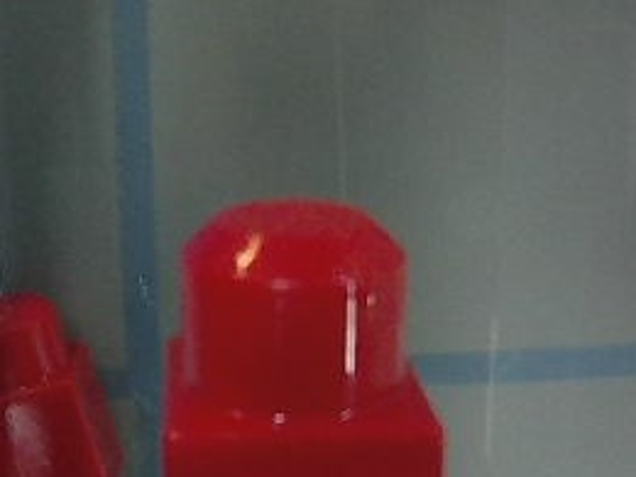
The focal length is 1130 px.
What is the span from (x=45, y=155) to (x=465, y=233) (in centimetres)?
12.0

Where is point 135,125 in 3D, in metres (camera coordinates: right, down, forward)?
(-0.050, -0.031, 0.307)

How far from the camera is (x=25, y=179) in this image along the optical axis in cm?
30.6

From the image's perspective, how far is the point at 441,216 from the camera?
0.325 m

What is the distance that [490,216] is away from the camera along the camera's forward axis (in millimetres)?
327

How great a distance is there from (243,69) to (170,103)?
0.87 inches

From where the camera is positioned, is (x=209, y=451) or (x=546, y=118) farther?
(x=546, y=118)

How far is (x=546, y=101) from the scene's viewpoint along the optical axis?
322mm

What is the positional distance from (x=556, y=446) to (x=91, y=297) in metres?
0.144

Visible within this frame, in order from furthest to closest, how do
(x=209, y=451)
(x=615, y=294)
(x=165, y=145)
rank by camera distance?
(x=615, y=294)
(x=165, y=145)
(x=209, y=451)

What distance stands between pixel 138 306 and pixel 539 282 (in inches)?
4.52

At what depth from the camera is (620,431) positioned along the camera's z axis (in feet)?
1.142

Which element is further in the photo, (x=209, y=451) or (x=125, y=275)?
(x=125, y=275)

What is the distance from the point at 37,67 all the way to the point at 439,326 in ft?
0.444

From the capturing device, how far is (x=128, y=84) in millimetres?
304

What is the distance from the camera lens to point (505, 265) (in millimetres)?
331

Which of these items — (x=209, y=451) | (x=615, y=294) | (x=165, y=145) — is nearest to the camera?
(x=209, y=451)

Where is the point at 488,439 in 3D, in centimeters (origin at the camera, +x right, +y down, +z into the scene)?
(4.9, 5.9, 34.3)

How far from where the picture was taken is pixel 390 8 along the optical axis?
31.0 cm

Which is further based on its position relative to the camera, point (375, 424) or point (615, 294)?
point (615, 294)

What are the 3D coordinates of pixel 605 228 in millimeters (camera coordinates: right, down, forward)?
(81, -3, 333)

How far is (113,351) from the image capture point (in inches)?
12.60

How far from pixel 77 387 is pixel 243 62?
9.8 centimetres
